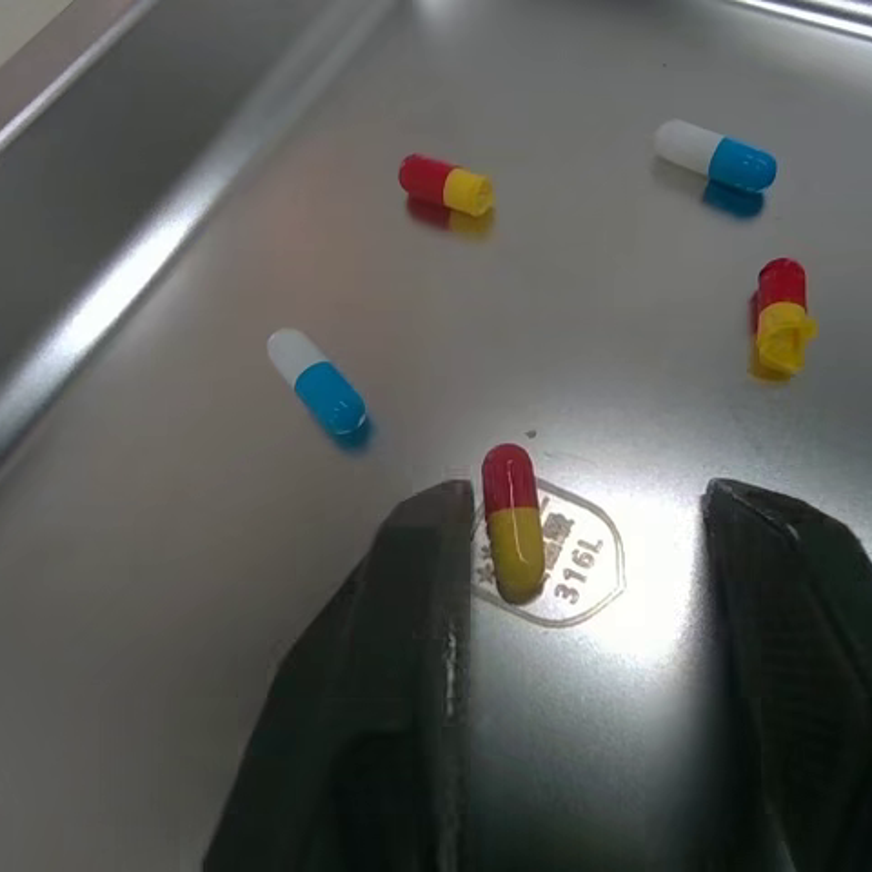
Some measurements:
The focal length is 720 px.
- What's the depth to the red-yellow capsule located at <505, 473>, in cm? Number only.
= 10.4
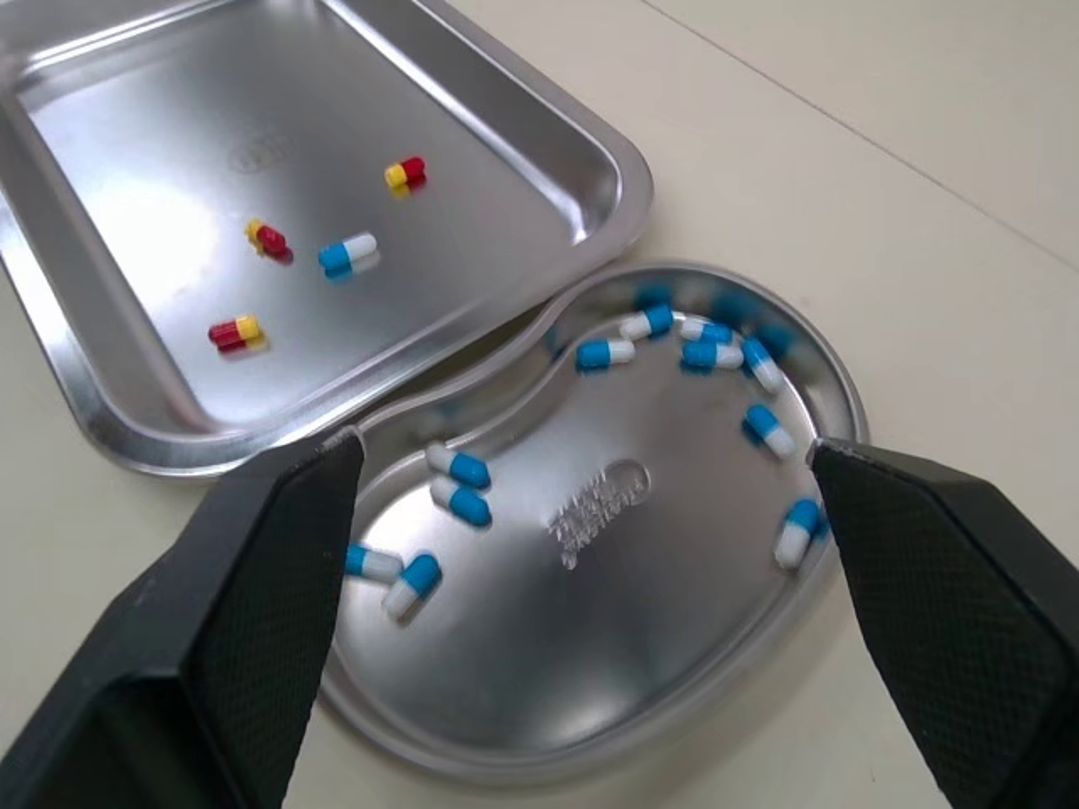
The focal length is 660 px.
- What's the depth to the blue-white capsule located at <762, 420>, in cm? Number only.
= 21.2
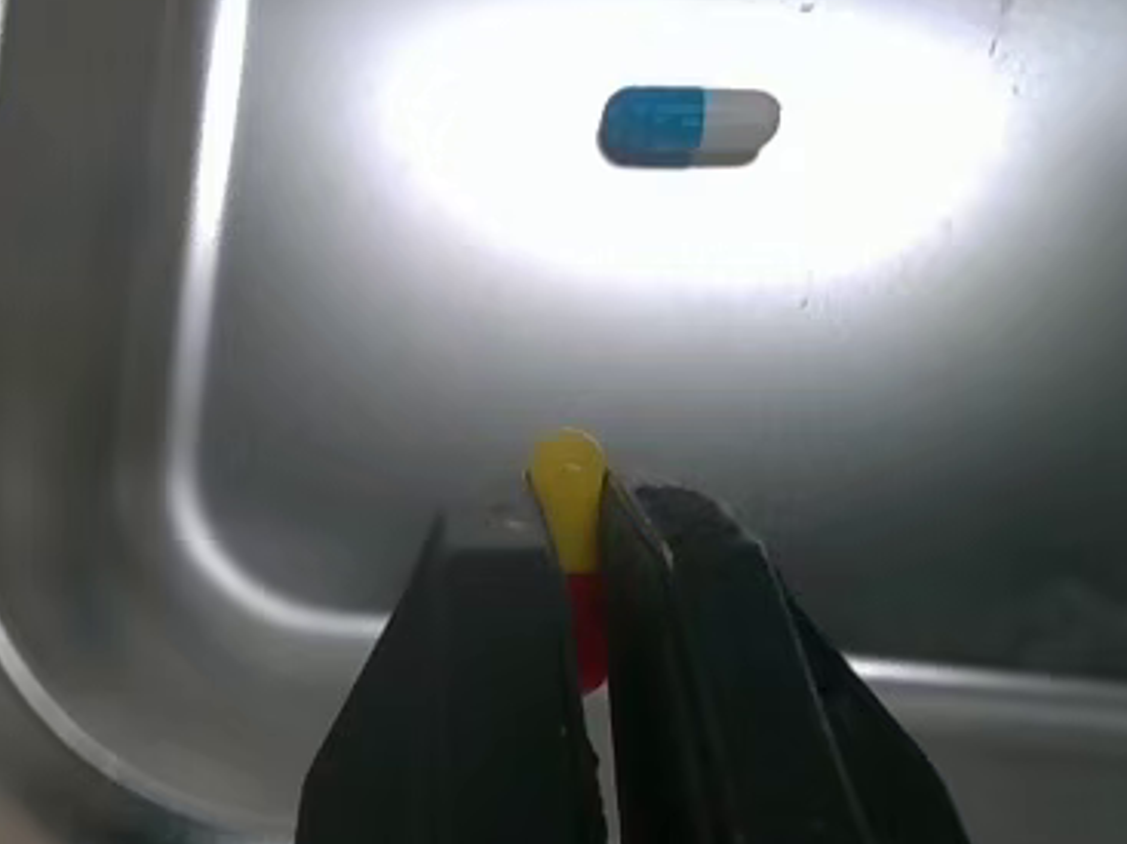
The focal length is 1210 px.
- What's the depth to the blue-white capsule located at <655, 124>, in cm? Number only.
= 14.4
